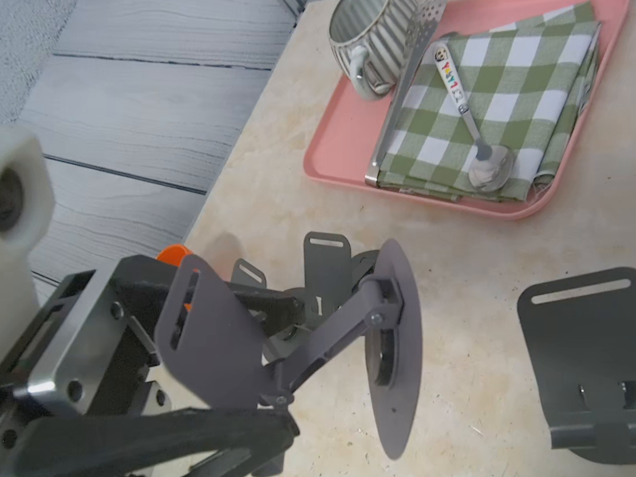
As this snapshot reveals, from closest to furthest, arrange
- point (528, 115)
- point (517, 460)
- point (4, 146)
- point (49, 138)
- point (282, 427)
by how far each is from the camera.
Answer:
point (4, 146), point (282, 427), point (517, 460), point (528, 115), point (49, 138)

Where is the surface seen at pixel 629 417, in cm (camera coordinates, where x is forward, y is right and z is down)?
(16.2, 15.4, 8.1)

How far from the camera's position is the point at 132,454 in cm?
11.8

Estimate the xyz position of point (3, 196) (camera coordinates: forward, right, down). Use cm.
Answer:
(11.3, -7.9, -0.9)

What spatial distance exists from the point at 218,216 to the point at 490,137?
41.2cm

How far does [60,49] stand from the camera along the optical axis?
0.595 metres

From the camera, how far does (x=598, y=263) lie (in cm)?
24.6

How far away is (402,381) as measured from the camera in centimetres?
13.5

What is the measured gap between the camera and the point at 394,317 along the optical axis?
13.4cm

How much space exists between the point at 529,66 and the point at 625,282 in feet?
0.797

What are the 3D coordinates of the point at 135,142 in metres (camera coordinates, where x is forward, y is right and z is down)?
(0.662, -0.274, -0.134)

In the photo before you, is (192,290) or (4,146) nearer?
(4,146)

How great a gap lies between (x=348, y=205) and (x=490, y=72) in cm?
18.6

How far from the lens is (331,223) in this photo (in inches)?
17.47

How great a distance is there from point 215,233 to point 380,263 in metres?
0.487

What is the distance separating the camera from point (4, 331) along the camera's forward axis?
5.60 inches

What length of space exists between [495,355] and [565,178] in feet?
0.465

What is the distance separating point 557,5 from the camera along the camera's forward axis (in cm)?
35.3

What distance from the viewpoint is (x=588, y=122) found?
0.955ft

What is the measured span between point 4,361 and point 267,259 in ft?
1.165

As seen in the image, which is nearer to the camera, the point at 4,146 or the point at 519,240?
the point at 4,146

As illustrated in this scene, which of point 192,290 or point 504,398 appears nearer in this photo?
point 192,290

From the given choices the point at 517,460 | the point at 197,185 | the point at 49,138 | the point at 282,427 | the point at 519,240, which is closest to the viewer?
the point at 282,427
